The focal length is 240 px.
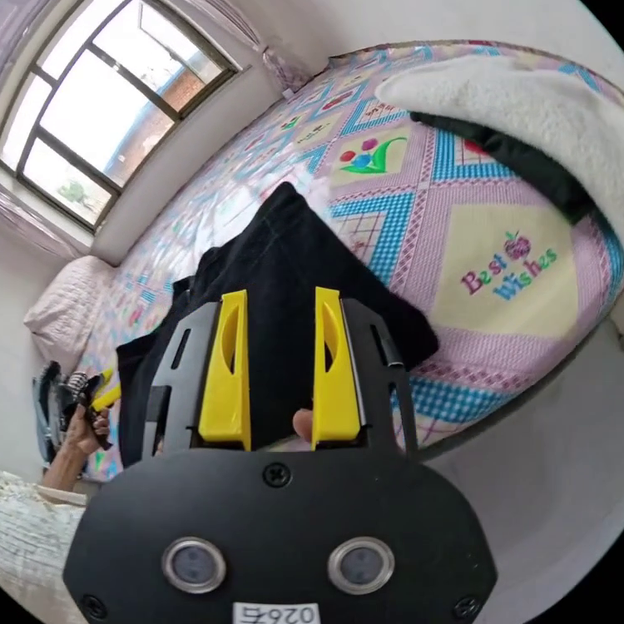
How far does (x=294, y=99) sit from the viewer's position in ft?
3.34

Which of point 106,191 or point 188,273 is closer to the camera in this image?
point 188,273

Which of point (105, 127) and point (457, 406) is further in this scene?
point (105, 127)

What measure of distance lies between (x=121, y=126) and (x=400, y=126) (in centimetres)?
201.7

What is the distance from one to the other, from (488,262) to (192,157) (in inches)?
72.55

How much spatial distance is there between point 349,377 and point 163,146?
1.91 meters

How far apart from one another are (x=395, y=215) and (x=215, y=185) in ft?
2.95

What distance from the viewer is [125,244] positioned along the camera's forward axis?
5.165 feet

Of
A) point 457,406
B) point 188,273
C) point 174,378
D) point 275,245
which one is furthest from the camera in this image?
point 188,273

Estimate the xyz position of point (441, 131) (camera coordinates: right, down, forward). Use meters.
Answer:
(0.240, -0.312, 0.310)

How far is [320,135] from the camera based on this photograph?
54.8 cm

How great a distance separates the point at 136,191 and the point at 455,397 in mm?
2077

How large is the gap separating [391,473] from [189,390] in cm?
6.4

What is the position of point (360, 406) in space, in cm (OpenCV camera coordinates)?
(1.5, 2.9, 7.0)

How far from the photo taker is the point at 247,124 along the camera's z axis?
1296mm

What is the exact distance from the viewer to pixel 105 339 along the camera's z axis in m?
0.90

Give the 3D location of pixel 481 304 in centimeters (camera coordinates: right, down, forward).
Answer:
(16.6, -0.6, 20.0)

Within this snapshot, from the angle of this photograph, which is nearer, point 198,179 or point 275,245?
point 275,245

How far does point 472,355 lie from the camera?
0.618ft

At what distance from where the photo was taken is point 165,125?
1.20 m

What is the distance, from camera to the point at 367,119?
0.46 metres

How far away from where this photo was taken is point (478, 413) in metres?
0.17

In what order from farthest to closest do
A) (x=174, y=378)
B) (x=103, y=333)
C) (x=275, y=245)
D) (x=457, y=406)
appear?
(x=103, y=333) > (x=275, y=245) > (x=457, y=406) > (x=174, y=378)
